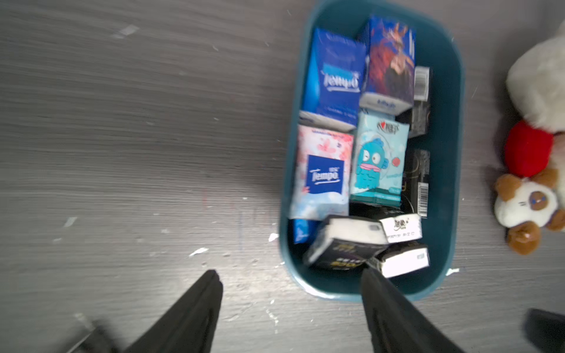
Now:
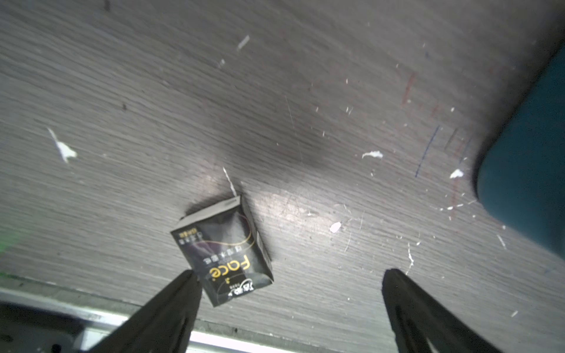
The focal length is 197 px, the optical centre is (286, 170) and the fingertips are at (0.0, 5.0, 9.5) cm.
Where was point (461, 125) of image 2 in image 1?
[258, 204]
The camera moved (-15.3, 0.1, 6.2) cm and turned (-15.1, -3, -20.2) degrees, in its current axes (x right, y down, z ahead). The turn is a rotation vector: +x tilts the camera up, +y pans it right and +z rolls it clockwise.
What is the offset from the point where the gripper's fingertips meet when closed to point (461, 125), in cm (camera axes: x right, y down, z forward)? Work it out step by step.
Same point in image 1: (258, 204)
Lens distortion: small
Corrected for the turn = (258, 204) rotated by (15.1, 3, 20.2) degrees = (268, 143)
Disparity in x = 268 − 461 = -193 px
Pixels from centre = 268 − 286 = -18 px
Depth = (focal length × move right − pixels from centre × move ahead) ÷ disparity = (197 × (-15.3) − (-18) × 6.2) ÷ (-193) = (-3014.1 − (-111.6)) ÷ (-193) = -2902.5 ÷ (-193) = 15.0 cm
Right of the camera ≈ 13.3 cm
Down from the camera ≈ -3.2 cm
Offset = (right, down, depth) − fingertips = (13.3, -3.2, 15.0) − (0.0, 5.0, 9.5) = (13.3, -8.2, 5.5) cm
Between the fingers? no
